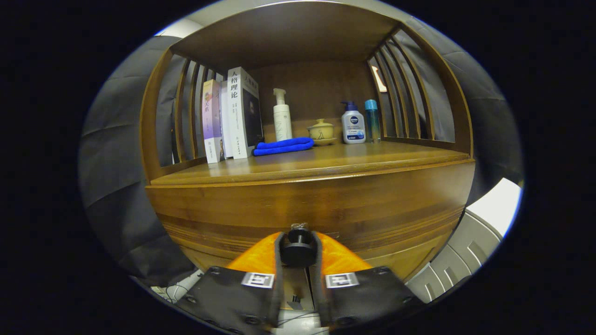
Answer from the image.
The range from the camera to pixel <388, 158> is 0.153 meters.
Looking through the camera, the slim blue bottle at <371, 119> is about 0.372 meters away.
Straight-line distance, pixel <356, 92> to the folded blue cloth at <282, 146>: 0.355 meters.
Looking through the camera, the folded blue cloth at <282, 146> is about 0.331 meters away.
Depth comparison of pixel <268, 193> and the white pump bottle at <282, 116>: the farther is the white pump bottle at <282, 116>.
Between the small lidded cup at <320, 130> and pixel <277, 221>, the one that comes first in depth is pixel <277, 221>.
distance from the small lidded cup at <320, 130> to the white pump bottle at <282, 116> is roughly 0.107 meters
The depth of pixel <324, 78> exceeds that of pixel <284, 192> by 0.276 meters.
